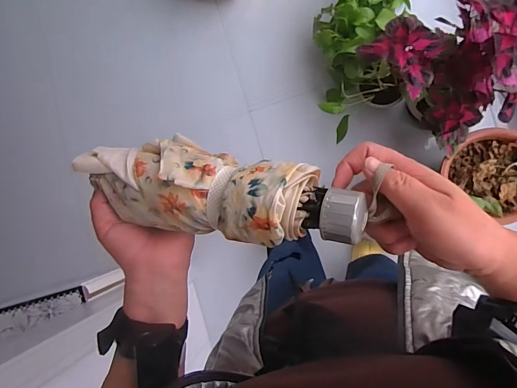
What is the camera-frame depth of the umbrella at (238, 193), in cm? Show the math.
Edge pixels: (71, 162), (371, 216)
True size across the line of sight ≈ 24.5 cm
Size in the image = √((371 - 71)² + (216 - 162)²) = 305 px
Focal length ≈ 360 px
Distance = focal length · true size / size in the image = 360 · 24.5 / 305 = 28.9 cm
